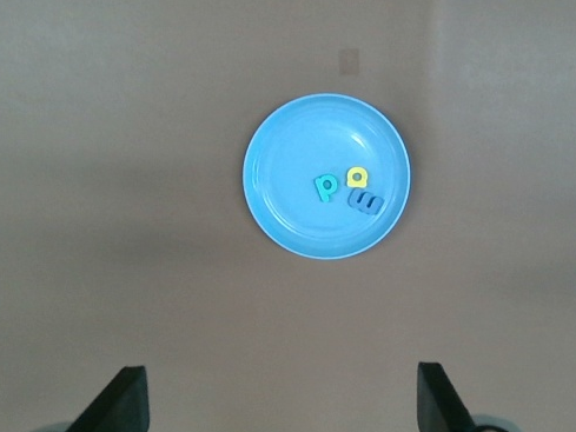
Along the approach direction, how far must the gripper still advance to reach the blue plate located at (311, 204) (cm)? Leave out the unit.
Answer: 41
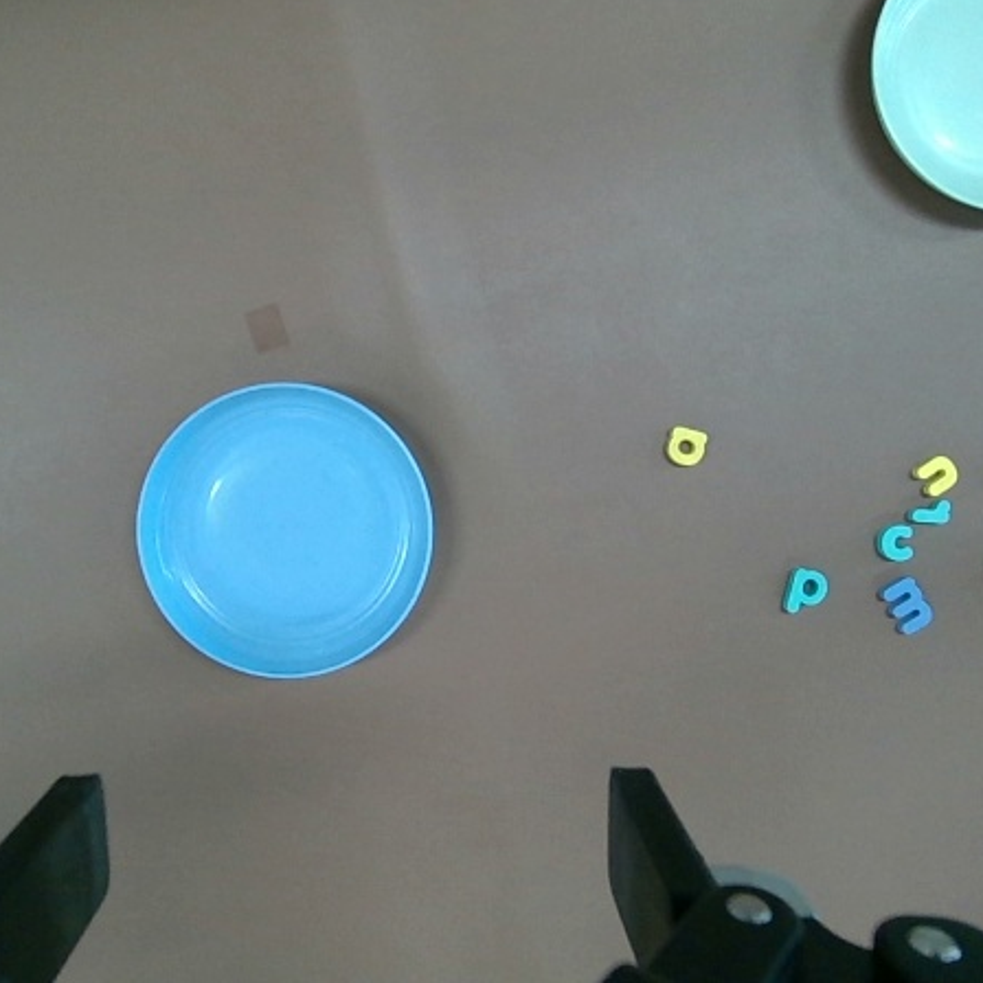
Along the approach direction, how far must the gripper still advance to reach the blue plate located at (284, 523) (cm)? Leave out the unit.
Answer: 42
